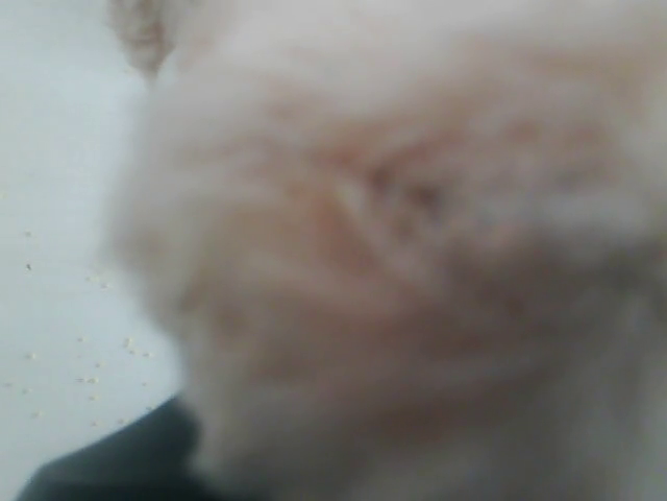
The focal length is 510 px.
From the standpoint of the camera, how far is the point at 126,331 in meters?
0.22

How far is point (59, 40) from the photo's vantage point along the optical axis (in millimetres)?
220

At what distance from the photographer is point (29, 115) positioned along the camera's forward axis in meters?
0.21

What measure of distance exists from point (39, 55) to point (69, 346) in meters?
0.12

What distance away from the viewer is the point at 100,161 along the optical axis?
0.23 meters

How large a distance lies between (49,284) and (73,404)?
4.8 centimetres

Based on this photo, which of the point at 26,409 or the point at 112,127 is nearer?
the point at 26,409

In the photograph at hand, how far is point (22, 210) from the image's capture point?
0.664 feet

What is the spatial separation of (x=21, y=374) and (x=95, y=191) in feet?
0.25

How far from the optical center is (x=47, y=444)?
197mm

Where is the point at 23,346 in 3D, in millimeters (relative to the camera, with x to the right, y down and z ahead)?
(-117, 45, 196)

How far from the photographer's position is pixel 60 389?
0.20m

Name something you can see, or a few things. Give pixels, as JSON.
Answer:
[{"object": "teddy bear", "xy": [396, 241]}]

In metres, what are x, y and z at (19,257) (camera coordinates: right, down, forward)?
(-0.120, 0.012, 0.200)

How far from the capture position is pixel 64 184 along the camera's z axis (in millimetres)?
215

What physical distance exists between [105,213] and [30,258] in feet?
0.11
